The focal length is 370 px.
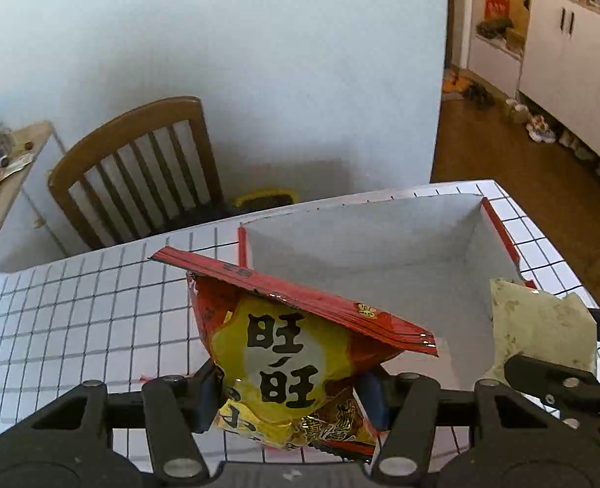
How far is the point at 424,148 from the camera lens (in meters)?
1.321

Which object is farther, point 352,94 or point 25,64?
point 352,94

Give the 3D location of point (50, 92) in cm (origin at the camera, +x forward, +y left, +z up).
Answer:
(82.5, 72.4, 46.2)

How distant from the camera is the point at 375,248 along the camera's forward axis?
41.9cm

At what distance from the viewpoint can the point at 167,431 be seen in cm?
6.8

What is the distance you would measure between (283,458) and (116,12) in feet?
3.408

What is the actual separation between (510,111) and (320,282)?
7.528 ft

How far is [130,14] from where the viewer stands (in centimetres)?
75.4

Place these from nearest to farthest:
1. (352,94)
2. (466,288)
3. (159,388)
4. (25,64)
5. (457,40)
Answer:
(159,388) → (466,288) → (25,64) → (352,94) → (457,40)

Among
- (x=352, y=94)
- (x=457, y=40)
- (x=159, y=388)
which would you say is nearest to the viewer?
(x=159, y=388)

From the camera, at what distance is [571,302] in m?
0.145

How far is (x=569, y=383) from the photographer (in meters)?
0.111

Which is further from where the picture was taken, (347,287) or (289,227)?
(347,287)

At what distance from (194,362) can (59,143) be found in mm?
939

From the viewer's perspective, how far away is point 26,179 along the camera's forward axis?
72.6 centimetres

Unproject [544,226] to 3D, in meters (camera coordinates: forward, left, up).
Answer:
(1.472, -1.168, 0.105)

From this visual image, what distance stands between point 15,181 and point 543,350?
3.364ft

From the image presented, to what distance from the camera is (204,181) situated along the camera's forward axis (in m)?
1.055

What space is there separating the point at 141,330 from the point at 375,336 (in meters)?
0.392

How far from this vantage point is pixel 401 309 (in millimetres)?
409

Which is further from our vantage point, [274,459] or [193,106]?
[193,106]

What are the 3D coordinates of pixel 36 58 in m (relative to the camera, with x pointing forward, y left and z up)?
(0.735, 0.734, 0.543)

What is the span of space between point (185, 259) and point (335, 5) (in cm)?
102.2
